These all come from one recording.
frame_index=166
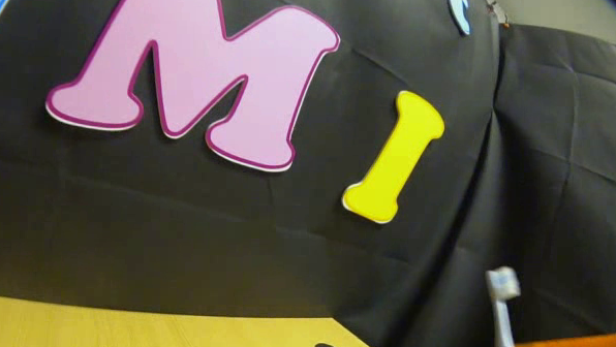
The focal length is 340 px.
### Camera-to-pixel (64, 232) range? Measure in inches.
13.7 in.

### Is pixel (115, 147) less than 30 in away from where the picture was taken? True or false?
True.

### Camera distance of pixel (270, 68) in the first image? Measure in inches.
18.4 in.

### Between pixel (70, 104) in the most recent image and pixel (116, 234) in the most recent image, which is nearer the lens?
Pixel (70, 104) in the most recent image.

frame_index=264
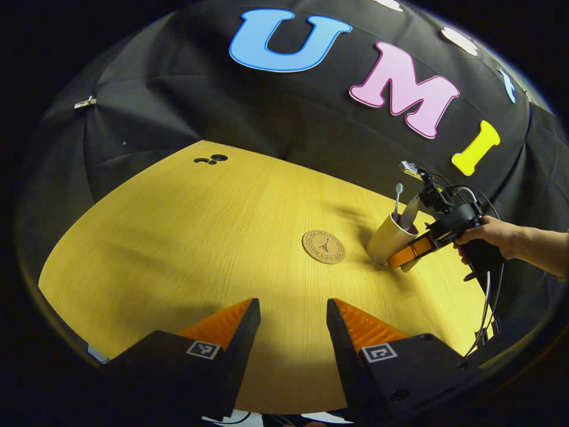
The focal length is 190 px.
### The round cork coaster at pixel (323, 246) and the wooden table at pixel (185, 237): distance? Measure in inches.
9.7 in.

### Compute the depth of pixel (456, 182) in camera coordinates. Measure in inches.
22.2 in.

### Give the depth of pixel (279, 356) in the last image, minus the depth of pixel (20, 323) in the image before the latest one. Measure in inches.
-4.6 in.

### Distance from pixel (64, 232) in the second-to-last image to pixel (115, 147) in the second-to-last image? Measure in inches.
6.0 in.

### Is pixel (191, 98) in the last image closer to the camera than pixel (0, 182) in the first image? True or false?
False.

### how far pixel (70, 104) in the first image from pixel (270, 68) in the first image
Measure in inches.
10.8 in.

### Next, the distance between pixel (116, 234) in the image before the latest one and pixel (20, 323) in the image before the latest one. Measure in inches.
8.4 in.

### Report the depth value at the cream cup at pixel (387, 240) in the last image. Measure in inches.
13.0 in.

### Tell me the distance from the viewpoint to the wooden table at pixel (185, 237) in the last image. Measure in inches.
10.7 in.

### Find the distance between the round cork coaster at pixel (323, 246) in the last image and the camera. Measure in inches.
13.9 in.

